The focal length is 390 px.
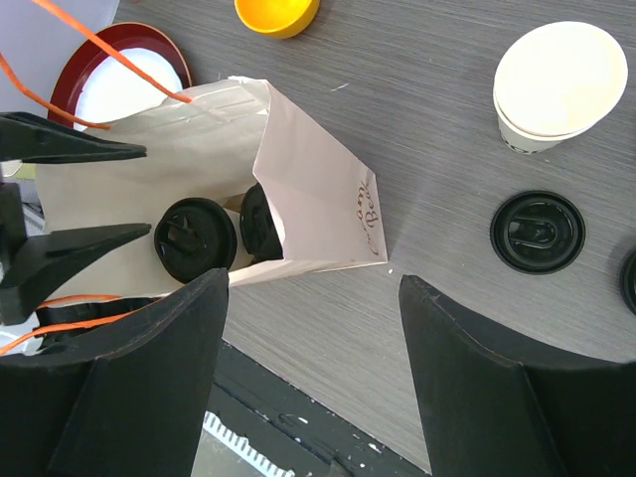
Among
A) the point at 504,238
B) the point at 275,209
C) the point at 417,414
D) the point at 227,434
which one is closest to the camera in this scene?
the point at 275,209

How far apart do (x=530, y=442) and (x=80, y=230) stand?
297 millimetres

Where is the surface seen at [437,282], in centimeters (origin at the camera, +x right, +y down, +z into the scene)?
(13.6, 5.1, 44.7)

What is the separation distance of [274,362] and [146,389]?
453 millimetres

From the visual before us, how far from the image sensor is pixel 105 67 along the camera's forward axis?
0.576 m

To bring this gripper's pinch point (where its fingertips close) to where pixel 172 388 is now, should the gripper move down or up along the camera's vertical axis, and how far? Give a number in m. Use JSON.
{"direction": "down", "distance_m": 0.019}

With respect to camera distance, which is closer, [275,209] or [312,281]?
[275,209]

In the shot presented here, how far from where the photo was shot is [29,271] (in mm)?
213

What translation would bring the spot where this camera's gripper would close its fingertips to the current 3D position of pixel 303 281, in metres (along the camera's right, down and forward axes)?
(-0.018, 0.038, 0.355)

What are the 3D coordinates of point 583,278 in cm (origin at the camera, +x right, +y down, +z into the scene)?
(27.2, 4.2, 39.6)

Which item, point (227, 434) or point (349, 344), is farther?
point (227, 434)

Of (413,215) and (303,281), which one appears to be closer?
(413,215)

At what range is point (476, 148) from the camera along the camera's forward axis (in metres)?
0.437

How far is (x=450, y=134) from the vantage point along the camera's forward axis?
44.6cm

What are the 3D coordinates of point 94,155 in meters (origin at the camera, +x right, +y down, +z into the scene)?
(-0.142, -0.052, 0.244)

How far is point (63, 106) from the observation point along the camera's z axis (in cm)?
65.4

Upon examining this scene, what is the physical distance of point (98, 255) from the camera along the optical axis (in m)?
0.259

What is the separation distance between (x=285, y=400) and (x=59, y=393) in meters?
0.490

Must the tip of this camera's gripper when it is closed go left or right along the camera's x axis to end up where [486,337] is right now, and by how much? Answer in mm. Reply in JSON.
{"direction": "right", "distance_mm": 40}

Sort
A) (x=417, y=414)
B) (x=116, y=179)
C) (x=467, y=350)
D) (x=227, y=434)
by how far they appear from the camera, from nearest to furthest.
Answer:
1. (x=467, y=350)
2. (x=116, y=179)
3. (x=417, y=414)
4. (x=227, y=434)

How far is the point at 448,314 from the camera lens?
101mm

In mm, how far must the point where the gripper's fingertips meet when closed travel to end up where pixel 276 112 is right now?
129

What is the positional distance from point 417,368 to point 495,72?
0.416 metres

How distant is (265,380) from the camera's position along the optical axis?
517 millimetres

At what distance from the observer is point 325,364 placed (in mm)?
490

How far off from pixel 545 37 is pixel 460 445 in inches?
13.02

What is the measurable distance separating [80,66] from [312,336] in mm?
585
